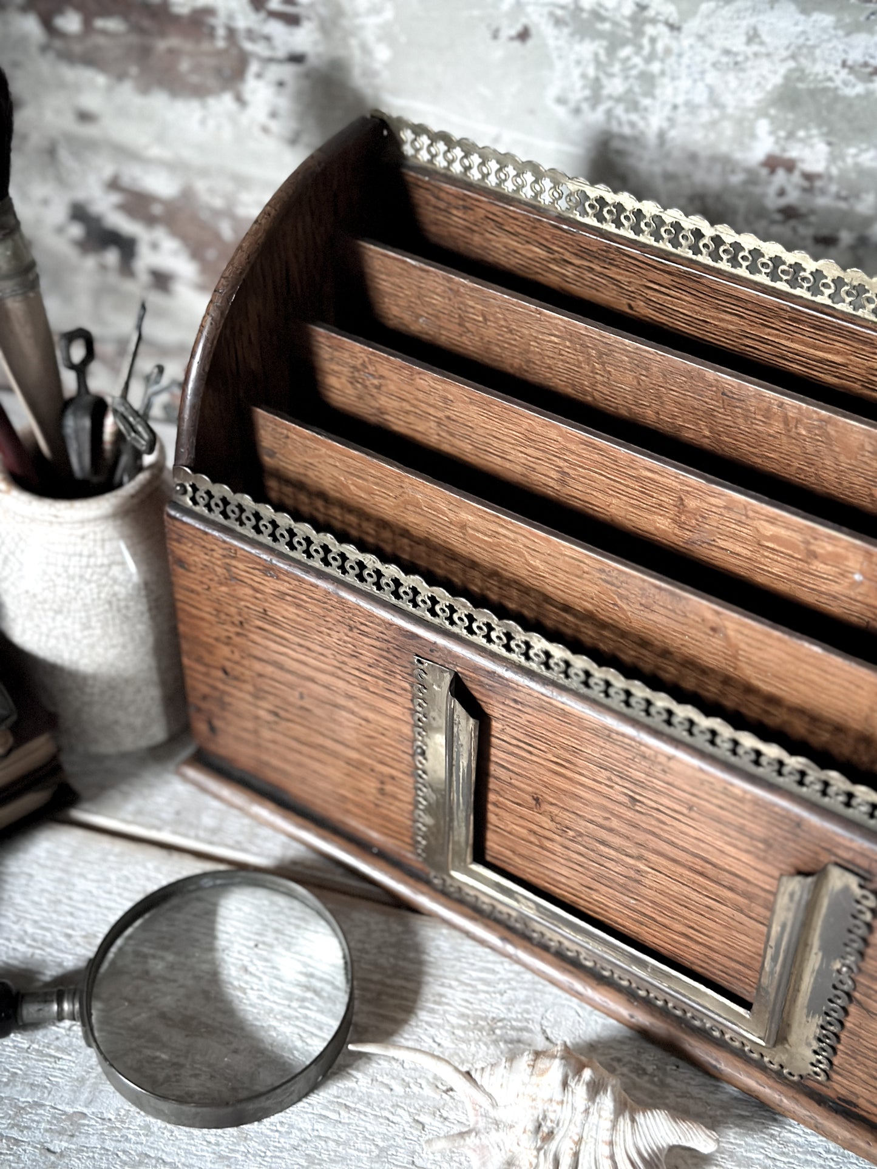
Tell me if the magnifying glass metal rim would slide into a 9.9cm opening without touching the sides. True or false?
True

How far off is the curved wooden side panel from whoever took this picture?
About 57.3cm

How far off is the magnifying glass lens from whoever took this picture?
About 57.5cm

